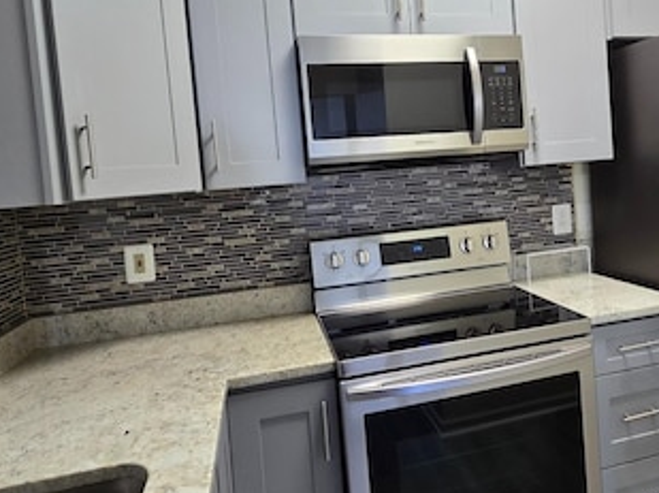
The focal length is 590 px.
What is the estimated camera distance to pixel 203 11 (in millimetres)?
1703

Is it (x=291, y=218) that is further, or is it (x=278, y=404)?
(x=291, y=218)

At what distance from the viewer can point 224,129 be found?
176cm

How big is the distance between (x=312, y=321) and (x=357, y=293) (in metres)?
0.20

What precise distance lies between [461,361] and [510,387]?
0.17 m

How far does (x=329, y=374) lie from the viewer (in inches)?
61.3

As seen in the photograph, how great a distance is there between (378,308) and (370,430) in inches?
22.7

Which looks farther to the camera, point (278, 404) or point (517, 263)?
point (517, 263)

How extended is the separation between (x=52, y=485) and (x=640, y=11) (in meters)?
2.15

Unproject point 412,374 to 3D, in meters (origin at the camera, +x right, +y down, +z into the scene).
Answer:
(0.22, 0.33, 1.53)

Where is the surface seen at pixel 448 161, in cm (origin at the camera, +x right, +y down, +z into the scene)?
(45, -32, 213)

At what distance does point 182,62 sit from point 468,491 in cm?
140

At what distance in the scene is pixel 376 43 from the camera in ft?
5.64

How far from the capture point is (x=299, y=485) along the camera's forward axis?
1.60 metres

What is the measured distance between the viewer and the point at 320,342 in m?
1.71

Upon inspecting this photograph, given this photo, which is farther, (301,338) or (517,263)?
(517,263)

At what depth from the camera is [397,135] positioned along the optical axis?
1759mm

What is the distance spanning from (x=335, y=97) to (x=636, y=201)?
1136mm

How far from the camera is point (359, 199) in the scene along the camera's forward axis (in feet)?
6.89

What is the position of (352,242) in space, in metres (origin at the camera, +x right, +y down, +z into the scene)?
(0.09, -0.02, 2.05)

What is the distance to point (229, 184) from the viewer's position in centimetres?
177

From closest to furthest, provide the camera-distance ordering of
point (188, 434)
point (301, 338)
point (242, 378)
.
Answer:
point (188, 434)
point (242, 378)
point (301, 338)

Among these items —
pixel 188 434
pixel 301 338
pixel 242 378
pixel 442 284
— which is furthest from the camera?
pixel 442 284
